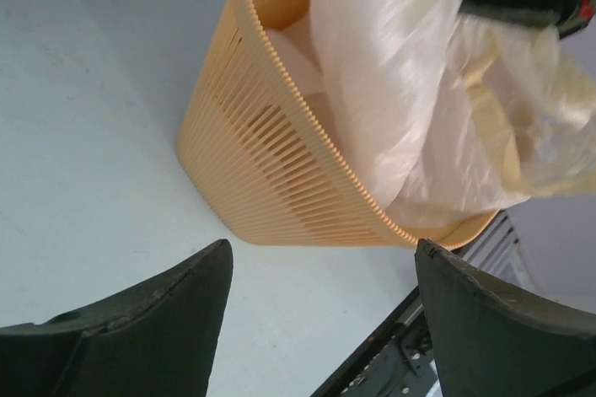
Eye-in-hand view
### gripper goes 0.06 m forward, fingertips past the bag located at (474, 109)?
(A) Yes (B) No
B

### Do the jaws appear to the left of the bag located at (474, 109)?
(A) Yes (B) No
A

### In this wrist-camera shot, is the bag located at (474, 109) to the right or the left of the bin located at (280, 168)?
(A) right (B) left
A

